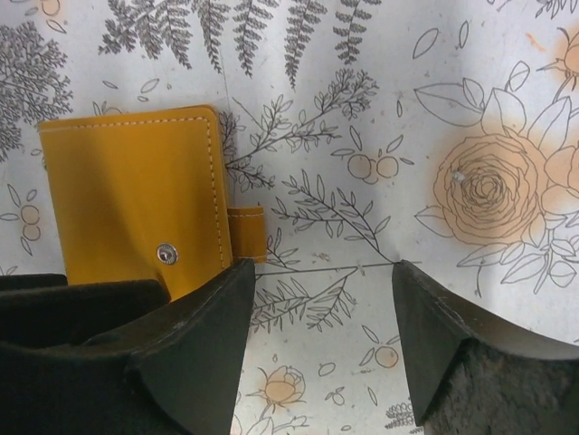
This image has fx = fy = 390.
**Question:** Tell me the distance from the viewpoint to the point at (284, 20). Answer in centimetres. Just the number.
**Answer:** 14.8

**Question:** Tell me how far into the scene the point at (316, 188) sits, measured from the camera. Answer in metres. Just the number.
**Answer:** 0.153

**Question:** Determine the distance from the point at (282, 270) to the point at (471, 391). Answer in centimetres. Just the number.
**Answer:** 10.0

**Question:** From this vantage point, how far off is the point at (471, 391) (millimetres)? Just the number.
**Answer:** 68

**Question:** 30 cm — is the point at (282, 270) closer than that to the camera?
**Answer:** Yes

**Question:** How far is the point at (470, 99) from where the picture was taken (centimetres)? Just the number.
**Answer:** 13.5

